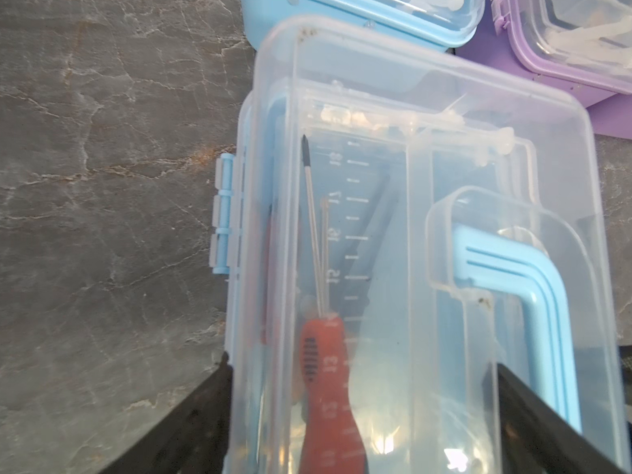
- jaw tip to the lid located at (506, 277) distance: 6.2 cm.
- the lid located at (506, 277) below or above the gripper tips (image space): Above.
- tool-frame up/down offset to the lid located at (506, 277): Up 3.5 cm.
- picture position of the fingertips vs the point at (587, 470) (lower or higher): Higher.
